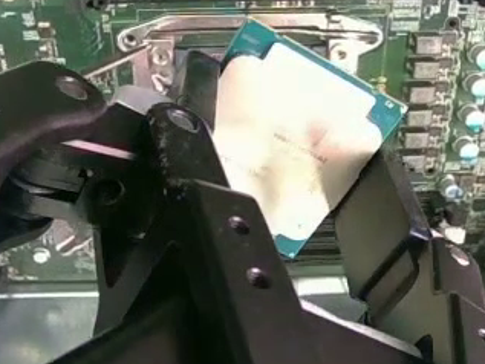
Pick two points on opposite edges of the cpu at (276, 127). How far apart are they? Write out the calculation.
Physical span ~ 4.3 cm
Endpoints: (217, 81), (351, 186)
Span in pixels = sqrt((351 - 217)**2 + (186 - 81)**2) = 170 px
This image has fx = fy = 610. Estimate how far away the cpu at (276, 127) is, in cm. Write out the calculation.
Distance = focal length * physical span / span in pixels = 610 * 4.3 / 170 = 15.4 cm
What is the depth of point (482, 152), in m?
0.266
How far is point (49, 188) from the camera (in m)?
0.103
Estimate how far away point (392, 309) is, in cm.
11.7
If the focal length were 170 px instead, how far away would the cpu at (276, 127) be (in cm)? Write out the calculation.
Distance = focal length * physical span / span in pixels = 170 * 4.3 / 170 = 4.3 cm
